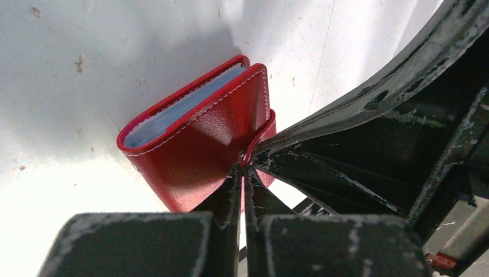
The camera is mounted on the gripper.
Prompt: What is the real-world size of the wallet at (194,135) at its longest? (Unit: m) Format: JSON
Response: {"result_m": 0.076}

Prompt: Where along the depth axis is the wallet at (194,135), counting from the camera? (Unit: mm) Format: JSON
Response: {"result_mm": 111}

